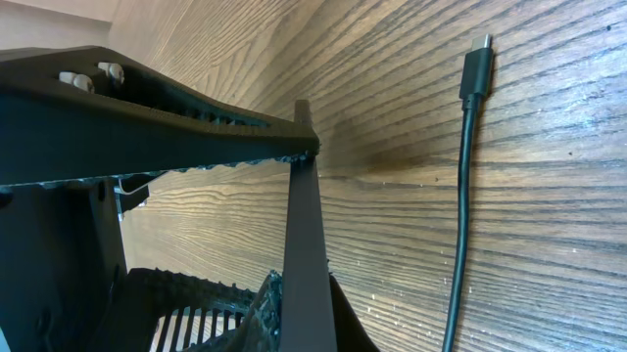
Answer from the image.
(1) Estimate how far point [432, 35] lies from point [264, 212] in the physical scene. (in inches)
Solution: 7.8 in.
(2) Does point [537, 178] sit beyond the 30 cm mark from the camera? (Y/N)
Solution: N.
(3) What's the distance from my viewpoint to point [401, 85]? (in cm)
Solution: 17.2 cm.
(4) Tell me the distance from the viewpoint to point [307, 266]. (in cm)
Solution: 7.6 cm.
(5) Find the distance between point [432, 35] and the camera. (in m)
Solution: 0.156 m.
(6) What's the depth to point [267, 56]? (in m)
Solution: 0.262 m.
